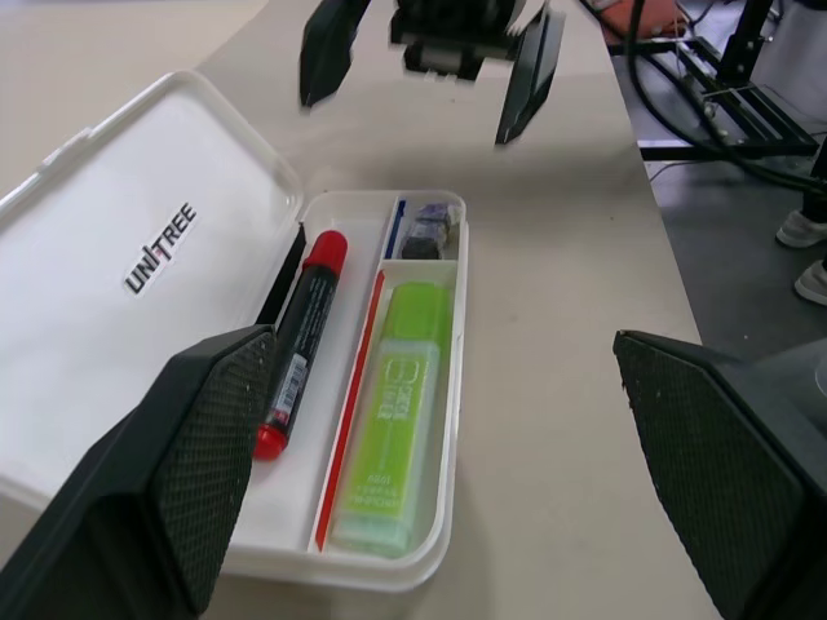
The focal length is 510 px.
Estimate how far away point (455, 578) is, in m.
0.157
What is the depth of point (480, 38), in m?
0.226
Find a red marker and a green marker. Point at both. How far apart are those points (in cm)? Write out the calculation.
Red marker: pixel (305, 315), depth ≈ 22.2 cm
Green marker: pixel (377, 497), depth ≈ 16.5 cm
Difference in the image plane ≈ 6.8 cm
Depth difference = 22.2 − 16.5 = 5.7 cm
Total distance = √(difference in the image plane² + depth difference²) = √(6.8² + 5.7²) = 8.9 cm
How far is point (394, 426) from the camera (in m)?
0.183
